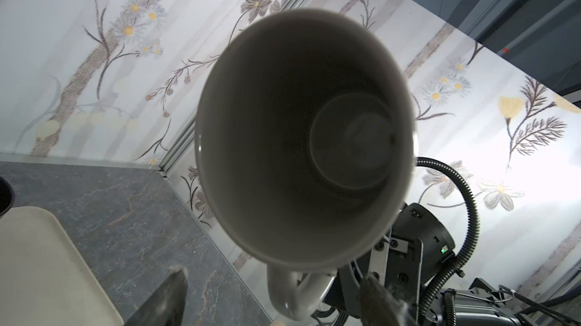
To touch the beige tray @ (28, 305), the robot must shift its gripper 12.4 in to the left, 8.8 in down and 4.9 in forward.
